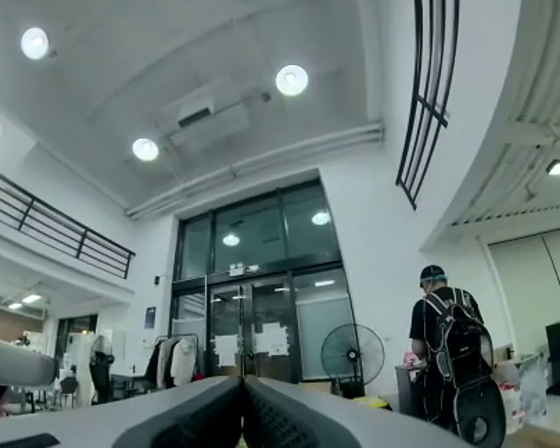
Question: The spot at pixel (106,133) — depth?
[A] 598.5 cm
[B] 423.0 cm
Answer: B

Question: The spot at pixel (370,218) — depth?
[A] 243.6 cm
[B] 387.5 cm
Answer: B

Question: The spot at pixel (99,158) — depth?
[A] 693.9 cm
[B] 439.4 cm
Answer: B

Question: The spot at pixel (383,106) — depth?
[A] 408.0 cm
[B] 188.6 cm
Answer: A

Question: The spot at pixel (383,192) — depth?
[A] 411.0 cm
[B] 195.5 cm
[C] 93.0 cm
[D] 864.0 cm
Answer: A

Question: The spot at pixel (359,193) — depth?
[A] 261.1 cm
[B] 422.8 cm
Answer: B

